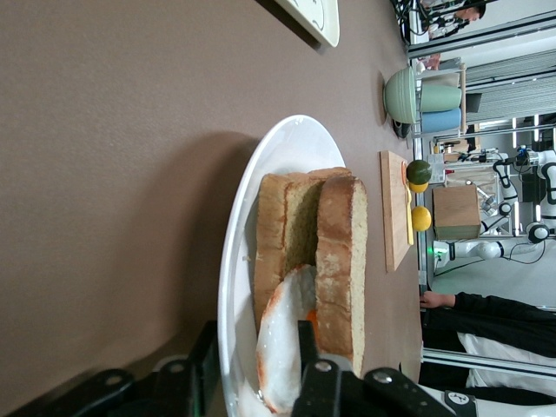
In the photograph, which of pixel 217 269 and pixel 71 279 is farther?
pixel 217 269

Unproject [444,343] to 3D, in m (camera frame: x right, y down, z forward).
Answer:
(0.716, 0.575, 1.462)

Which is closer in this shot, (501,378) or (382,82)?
(382,82)

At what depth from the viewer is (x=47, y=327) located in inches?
4.12

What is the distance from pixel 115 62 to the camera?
0.131 m

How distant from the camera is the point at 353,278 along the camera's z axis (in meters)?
0.185

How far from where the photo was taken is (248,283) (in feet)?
0.657

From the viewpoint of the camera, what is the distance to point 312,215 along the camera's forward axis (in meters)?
0.218

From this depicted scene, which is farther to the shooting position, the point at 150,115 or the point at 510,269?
the point at 510,269

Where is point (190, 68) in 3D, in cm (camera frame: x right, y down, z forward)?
(-4.6, -7.3, 17.0)

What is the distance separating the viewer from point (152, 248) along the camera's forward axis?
144 millimetres

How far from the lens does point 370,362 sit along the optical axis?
515 mm

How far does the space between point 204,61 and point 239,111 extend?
3.7 centimetres

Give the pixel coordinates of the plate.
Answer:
[261,164]

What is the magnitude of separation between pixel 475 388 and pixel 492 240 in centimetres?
119.6

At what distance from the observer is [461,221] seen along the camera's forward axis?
8.408ft

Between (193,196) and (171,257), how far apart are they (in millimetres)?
33

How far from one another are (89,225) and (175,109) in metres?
0.069
